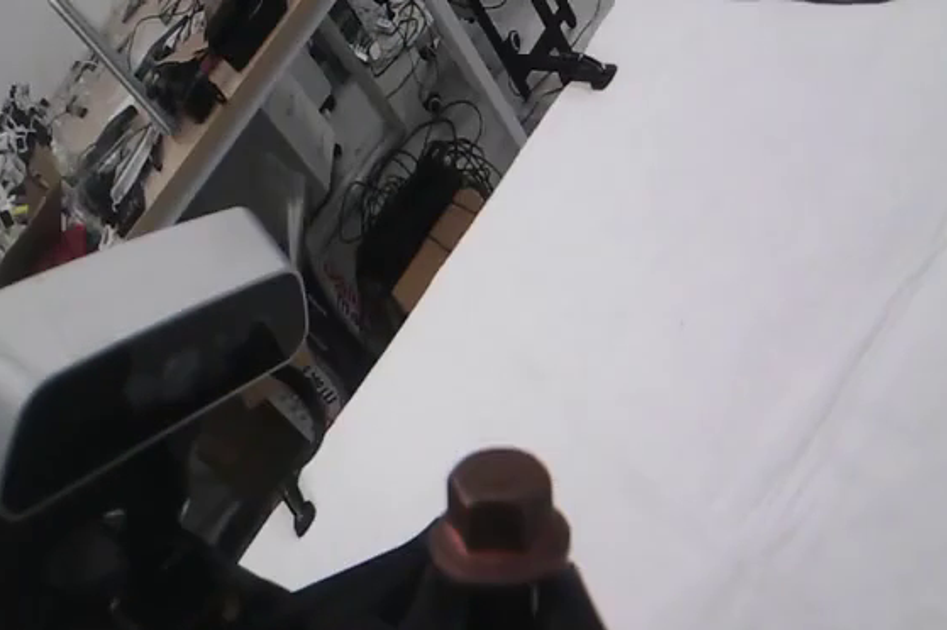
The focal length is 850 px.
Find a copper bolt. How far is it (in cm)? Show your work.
Position in the image: (500, 532)
Edge pixels: (499, 449), (499, 583)
Apparent size = 583 - 449 = 134 px
Real size ≈ 1.7 cm
Depth = focal length × real size / apparent size = 850 × 1.7 / 134 = 10.8 cm
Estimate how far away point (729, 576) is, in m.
0.399
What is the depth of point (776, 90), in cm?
57.1
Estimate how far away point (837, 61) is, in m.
0.551
